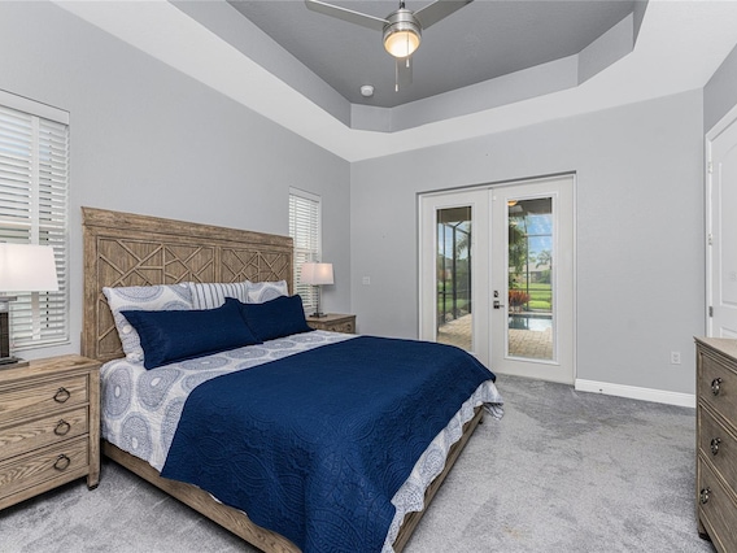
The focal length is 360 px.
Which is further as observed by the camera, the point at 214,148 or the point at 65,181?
the point at 214,148

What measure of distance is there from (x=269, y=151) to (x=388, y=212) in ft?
6.03

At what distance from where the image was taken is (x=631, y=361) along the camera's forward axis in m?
3.60

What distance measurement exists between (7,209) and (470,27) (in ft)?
11.8

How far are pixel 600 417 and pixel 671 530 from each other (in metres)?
1.47

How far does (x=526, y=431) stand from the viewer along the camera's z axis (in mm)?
2799

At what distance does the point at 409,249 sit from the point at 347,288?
1079mm

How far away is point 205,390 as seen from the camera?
172 cm

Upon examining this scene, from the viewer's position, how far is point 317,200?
4.66 metres

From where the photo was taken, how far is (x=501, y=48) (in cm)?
332

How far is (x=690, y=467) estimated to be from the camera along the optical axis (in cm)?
227

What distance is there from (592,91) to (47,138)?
14.5ft

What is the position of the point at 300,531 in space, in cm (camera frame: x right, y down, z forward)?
(-24, 91, 126)

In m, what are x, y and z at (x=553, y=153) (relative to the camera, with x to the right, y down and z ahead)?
(2.02, -1.34, 3.96)

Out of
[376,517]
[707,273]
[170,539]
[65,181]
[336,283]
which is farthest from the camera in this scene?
[336,283]

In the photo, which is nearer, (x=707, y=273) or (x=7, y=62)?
(x=7, y=62)

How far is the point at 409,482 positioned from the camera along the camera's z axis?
154 centimetres

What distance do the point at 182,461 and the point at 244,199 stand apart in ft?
8.52

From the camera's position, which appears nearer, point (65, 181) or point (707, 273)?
point (65, 181)

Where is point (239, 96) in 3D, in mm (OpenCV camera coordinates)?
(-1242, -1723, 3391)

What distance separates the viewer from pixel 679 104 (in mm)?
3374

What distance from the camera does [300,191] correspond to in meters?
4.36

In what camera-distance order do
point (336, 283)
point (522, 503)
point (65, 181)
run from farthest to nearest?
1. point (336, 283)
2. point (65, 181)
3. point (522, 503)
